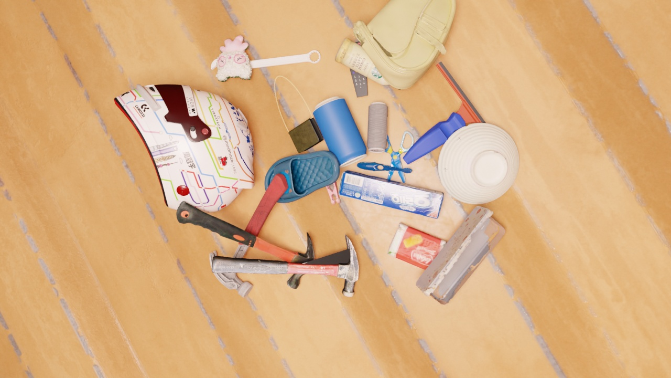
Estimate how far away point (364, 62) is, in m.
1.036
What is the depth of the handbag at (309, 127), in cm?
111.0
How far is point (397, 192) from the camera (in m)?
1.037
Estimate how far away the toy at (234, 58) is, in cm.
113.6
